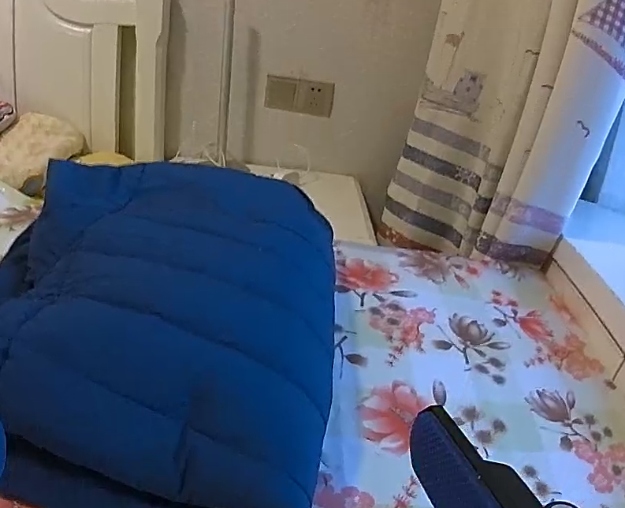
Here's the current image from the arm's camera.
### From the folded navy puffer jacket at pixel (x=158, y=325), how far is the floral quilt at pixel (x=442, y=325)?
13.2 inches

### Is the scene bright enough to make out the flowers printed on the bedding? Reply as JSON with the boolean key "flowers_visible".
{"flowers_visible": true}

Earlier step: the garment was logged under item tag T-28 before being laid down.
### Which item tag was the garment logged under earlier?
The garment was logged under item tag T-28.

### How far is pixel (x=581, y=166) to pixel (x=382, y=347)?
14.1 inches

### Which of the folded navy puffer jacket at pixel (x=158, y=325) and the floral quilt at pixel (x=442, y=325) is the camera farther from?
the floral quilt

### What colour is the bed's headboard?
The headboard is white.

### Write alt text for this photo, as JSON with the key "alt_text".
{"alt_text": "A folded puffy quilted item lying on a flower-patterned bed beside a curtained window"}

